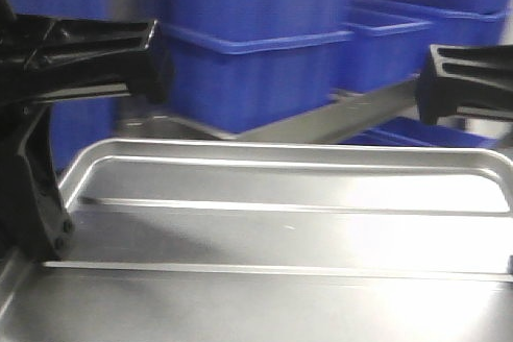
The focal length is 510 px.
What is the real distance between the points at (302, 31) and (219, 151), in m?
0.676
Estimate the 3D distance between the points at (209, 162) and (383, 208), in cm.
10.3
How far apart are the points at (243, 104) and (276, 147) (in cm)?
64.6
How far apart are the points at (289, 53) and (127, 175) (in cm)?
66.8
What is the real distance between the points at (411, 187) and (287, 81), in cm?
68.6
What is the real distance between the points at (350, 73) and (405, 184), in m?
0.841
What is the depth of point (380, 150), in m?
0.287
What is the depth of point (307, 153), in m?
0.289
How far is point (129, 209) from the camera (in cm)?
25.5
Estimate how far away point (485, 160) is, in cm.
28.8
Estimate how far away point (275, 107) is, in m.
0.907
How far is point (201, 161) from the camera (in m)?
0.290
